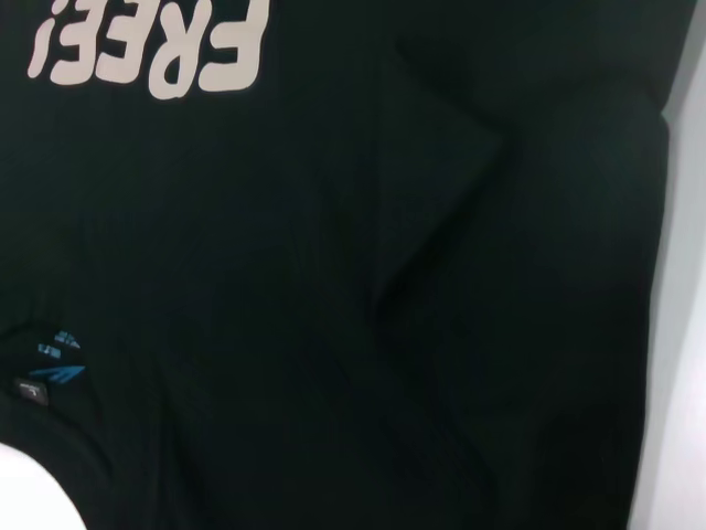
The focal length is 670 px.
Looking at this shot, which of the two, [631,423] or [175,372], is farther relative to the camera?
[175,372]

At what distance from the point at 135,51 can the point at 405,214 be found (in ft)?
0.615

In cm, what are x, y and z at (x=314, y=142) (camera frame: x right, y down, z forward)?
(-1.8, -4.9, 26.7)

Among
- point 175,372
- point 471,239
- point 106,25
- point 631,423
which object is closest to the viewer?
point 631,423

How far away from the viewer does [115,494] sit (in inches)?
11.12

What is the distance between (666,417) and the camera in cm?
18.5

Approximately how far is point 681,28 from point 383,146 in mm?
103

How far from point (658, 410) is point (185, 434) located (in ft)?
0.578

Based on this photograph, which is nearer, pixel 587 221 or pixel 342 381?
pixel 587 221

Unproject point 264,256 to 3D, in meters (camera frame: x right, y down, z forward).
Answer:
(-0.038, -0.004, 0.269)

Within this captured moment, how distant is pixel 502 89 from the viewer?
22.8cm

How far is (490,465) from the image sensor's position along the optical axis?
20.6 centimetres

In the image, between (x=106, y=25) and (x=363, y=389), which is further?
(x=106, y=25)

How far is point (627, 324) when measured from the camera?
194 mm

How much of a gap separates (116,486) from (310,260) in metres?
0.129

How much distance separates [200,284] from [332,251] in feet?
0.220

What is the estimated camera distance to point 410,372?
0.738 feet

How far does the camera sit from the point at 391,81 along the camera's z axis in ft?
0.831

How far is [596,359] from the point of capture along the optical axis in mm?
196

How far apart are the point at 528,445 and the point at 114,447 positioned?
180 mm

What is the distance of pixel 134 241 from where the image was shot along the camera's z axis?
0.311 metres

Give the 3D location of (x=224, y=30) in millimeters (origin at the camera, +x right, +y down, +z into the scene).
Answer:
(-62, -108, 308)

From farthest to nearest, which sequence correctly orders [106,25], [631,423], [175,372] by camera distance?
[106,25] → [175,372] → [631,423]
